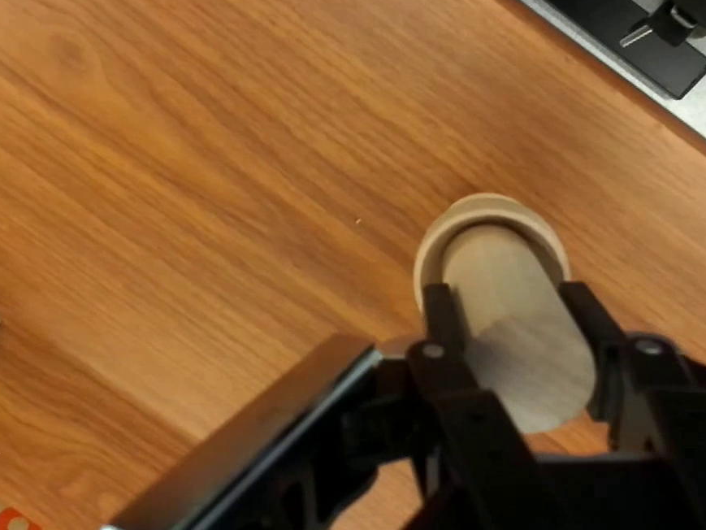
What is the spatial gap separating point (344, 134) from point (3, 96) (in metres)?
0.157

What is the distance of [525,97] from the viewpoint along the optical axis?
0.798 ft

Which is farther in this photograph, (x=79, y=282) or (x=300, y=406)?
(x=79, y=282)

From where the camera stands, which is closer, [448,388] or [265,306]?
[448,388]

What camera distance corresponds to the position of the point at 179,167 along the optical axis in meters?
0.276

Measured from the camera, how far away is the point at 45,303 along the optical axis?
30.8 centimetres

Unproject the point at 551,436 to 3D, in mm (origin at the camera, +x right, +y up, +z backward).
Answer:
(94, -81, -275)

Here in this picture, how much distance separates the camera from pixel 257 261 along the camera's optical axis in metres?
0.278

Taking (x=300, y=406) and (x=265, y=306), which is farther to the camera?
(x=265, y=306)

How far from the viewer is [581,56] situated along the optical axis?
0.780 feet

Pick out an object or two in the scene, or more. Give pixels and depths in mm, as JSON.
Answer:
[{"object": "cylindrical block", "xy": [498, 276], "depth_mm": 154}]

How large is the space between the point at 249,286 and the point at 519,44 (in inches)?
6.29

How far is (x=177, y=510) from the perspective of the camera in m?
0.086

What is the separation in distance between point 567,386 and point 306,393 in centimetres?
6.1

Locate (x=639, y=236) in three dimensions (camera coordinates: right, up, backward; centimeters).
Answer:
(12.4, 1.2, -24.7)

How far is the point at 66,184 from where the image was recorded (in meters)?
0.290

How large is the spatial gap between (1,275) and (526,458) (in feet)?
0.980

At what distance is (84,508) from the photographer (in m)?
0.333
